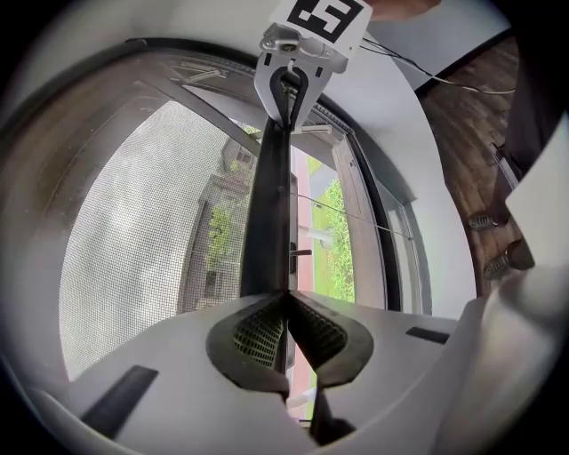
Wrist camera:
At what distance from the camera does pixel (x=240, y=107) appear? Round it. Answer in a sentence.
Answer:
The z-distance from the camera to pixel (x=240, y=107) is 0.36 m.
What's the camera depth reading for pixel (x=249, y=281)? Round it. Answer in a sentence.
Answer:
The scene depth at pixel (x=249, y=281) is 0.11 m.
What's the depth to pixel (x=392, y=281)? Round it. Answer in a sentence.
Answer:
In camera coordinates, pixel (x=392, y=281) has a depth of 0.23 m.
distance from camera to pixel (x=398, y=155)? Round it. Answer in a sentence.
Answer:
Pixel (x=398, y=155) lies at roughly 0.49 m from the camera.
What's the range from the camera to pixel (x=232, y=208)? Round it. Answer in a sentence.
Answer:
From the viewpoint of this photo, pixel (x=232, y=208) is 0.38 m away.
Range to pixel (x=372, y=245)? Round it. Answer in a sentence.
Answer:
Pixel (x=372, y=245) is at a depth of 0.29 m.
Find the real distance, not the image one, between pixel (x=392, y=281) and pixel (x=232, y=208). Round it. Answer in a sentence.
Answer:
The estimated distance from pixel (x=232, y=208) to pixel (x=392, y=281) is 0.45 m.
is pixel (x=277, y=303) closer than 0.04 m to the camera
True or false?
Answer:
false
